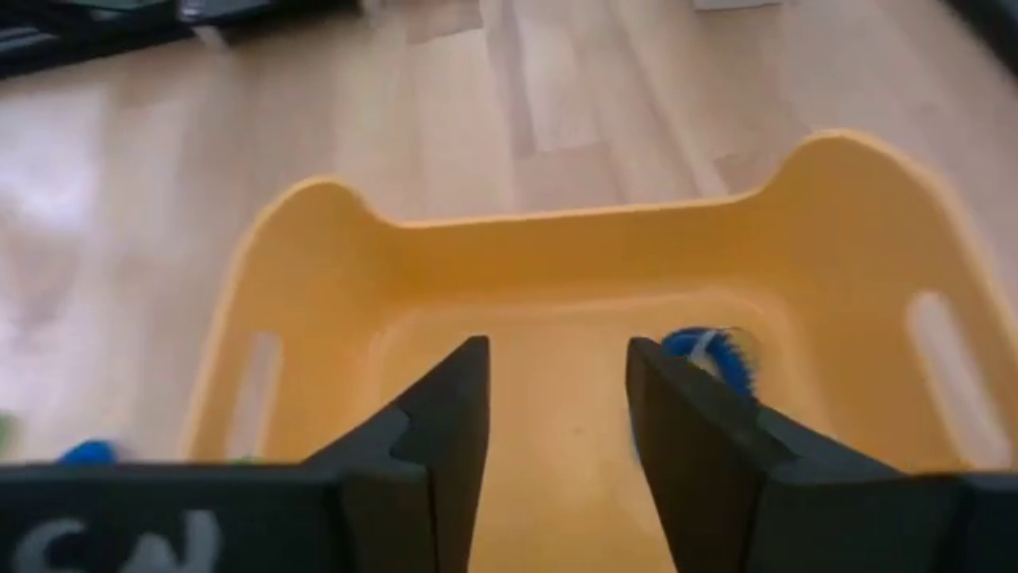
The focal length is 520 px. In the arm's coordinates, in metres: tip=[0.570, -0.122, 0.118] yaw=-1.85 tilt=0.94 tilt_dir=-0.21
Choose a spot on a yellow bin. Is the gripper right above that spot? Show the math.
Yellow bin: pixel (815, 261)
Spot straight below the gripper: (565, 481)
Gap right in the image ≈ 0.091 m
Gap up in the image ≈ 0.063 m
Image right, in the arm's axes = (cos(yaw), sin(yaw)) = (cos(-1.85), sin(-1.85)) = (-0.276, -0.961)
Image up, in the arm's axes = (-sin(yaw), cos(yaw)) = (0.961, -0.276)
Move = gap right * image right + gap up * image up = 0.091 * (-0.276, -0.961) + 0.063 * (0.961, -0.276) = (0.035, -0.105) m
Target = tip + move = (0.570, -0.122) + (0.035, -0.105) = (0.605, -0.227) m
Length of the move = sqrt(0.035^2 + (-0.105)^2) = 0.111 m
Lined up (within 0.02 m)? 0.111 >= 0.02, so no
